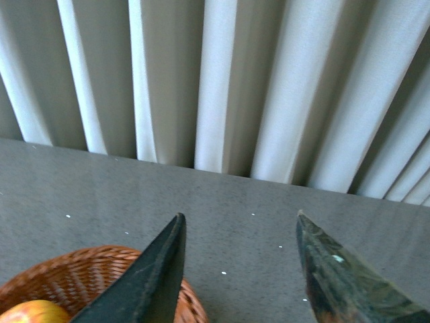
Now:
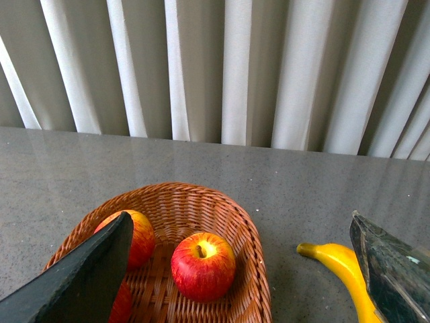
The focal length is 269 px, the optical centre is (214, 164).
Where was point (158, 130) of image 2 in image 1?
[122, 147]
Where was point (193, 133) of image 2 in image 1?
[160, 155]
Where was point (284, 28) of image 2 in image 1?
[275, 43]
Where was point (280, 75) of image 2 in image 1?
[266, 98]
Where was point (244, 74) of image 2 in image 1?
[223, 94]
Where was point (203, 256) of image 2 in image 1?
out of view
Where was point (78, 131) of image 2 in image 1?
[25, 140]
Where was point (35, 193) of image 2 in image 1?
out of view
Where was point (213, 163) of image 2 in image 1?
[179, 196]
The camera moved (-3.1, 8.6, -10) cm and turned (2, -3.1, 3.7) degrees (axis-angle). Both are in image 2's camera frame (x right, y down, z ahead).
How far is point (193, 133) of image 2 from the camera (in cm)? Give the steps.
In image 1: (160, 155)
Lens distortion: small
Corrected for the turn = (160, 155) rotated by (-2, 3.1, -3.7) degrees = (175, 167)
Shift in y = 167 − 133 = 34 px
Pixels from centre = 167 − 164 = 3 px
Depth = (focal length × move down − pixels from centre × move ahead) / shift = (269 × 8.6 − 3 × (-10)) / 34 = (2313.4 − (-30)) / 34 = 2343.4 / 34 = 68.9 cm
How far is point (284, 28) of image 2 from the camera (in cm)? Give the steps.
In image 1: (275, 43)
Lens distortion: small
Corrected for the turn = (275, 43) rotated by (-2, 3.1, -3.7) degrees = (282, 49)
Shift in y = 49 − 28 = 21 px
Pixels from centre = 49 − 164 = -115 px
Depth = (focal length × move down − pixels from centre × move ahead) / shift = (269 × 8.6 − (-115) × (-10)) / 21 = (2313.4 − 1150) / 21 = 1163.4 / 21 = 55.4 cm
